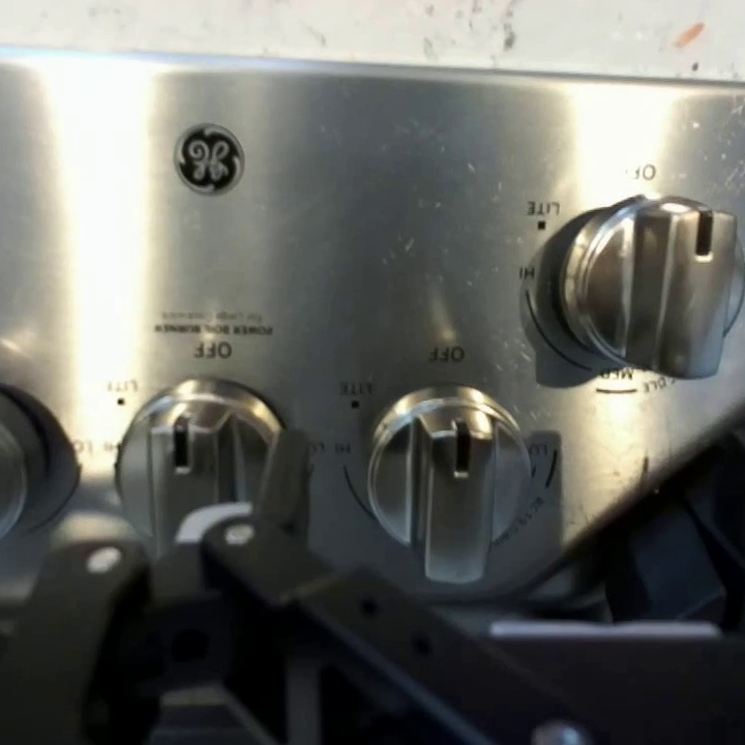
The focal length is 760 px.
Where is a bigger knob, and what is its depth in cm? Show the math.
Position in the image: (649, 275)
Opposite edges: (568, 251), (736, 309)
Size in pixels = √((736 − 568)² + (309 − 251)²) = 178 px
Real size ≈ 4.1 cm
Depth = focal length × real size / size in pixels = 760 × 4.1 / 178 = 17.5 cm
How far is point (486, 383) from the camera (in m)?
0.209
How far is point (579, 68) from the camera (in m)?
0.198
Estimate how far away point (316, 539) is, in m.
0.217
